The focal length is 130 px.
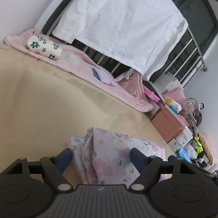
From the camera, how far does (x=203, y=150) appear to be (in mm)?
666

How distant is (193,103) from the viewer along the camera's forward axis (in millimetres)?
693

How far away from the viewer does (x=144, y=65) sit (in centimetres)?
79.6

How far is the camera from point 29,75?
0.256 m

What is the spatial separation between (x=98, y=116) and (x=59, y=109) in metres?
0.115

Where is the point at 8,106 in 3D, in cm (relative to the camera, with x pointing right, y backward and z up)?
(-15.6, -14.7, 0.8)

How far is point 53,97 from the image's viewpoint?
0.255 m

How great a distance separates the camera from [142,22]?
0.660 meters

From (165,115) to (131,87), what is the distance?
0.315m

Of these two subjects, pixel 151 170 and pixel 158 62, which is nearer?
pixel 151 170

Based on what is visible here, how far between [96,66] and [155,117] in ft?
1.559

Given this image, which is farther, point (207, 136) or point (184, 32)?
point (207, 136)

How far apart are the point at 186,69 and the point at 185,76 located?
77 millimetres

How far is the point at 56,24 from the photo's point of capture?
55.6cm

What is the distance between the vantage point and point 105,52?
0.727 meters

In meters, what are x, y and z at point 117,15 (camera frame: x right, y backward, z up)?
(0.063, -0.604, 0.574)

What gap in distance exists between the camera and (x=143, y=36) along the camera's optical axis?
0.713 metres

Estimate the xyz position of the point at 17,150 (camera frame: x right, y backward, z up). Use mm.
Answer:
(-109, -113, -47)

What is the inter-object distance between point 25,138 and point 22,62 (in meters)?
0.274

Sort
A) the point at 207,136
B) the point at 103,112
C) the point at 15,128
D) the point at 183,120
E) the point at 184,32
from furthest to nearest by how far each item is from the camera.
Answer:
1. the point at 207,136
2. the point at 184,32
3. the point at 183,120
4. the point at 103,112
5. the point at 15,128

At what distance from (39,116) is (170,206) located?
0.207 m

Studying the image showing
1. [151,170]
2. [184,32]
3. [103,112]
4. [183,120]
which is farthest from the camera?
[184,32]
